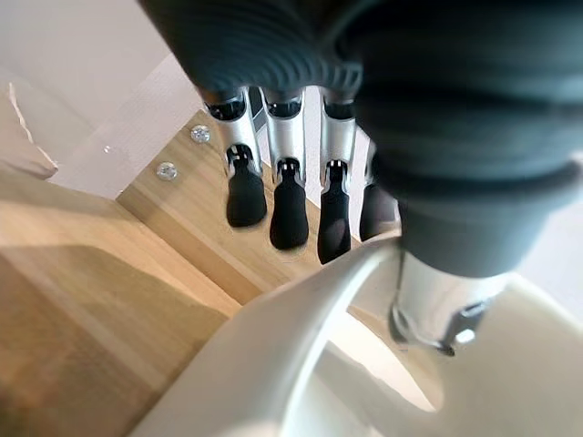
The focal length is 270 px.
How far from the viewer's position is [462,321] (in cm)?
7.4

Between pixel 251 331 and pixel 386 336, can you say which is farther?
pixel 386 336

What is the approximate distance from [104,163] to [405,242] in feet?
0.546

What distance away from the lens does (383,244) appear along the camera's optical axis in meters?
0.071

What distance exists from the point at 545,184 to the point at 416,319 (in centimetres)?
4.8

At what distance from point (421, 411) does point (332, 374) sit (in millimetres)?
40

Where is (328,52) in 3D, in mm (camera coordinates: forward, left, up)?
(57, -6, 36)

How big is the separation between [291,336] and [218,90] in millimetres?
69

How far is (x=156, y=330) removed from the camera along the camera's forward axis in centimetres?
7.3

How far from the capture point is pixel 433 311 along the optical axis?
0.247ft

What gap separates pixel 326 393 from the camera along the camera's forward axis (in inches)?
4.81

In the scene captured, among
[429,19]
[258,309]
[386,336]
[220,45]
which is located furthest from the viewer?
[386,336]

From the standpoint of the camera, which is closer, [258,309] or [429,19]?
[429,19]

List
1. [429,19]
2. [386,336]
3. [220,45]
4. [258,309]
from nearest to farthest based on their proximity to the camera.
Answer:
1. [429,19]
2. [220,45]
3. [258,309]
4. [386,336]

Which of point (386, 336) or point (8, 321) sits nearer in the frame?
point (8, 321)

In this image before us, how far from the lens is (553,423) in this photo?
0.291 feet

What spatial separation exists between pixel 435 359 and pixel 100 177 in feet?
0.633

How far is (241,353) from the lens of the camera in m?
0.063

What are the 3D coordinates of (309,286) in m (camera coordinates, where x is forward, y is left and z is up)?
(0.075, -0.003, -0.016)

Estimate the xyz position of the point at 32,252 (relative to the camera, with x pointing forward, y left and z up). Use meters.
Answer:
(0.062, 0.061, -0.006)

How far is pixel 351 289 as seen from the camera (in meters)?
0.066

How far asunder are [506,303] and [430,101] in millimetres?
74

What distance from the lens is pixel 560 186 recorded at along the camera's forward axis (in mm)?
47
